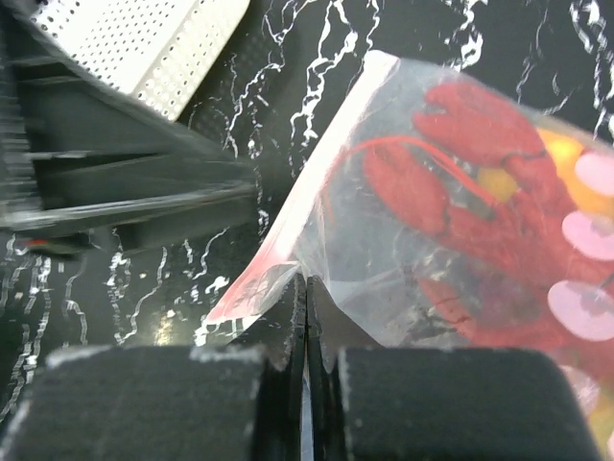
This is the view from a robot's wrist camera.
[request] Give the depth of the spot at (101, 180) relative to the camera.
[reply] 14.1cm
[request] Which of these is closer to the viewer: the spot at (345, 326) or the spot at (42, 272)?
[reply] the spot at (345, 326)
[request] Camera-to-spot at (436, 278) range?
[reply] 28.6cm
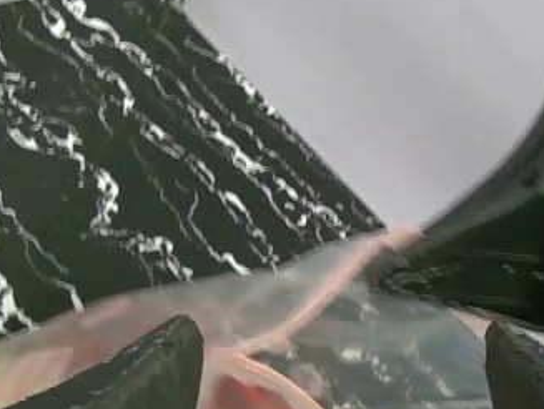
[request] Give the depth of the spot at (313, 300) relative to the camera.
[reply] 26.1cm
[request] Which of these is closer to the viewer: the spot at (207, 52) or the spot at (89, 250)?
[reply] the spot at (89, 250)
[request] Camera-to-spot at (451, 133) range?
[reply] 72.5cm
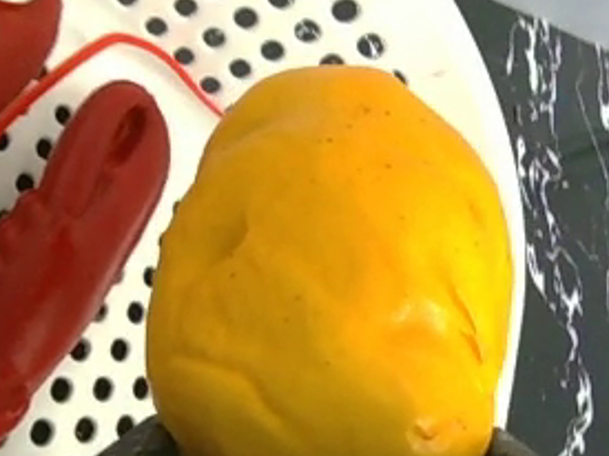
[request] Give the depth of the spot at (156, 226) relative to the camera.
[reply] 24.4cm
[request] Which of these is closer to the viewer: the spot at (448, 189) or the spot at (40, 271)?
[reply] the spot at (448, 189)
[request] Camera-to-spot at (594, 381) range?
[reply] 44.0cm
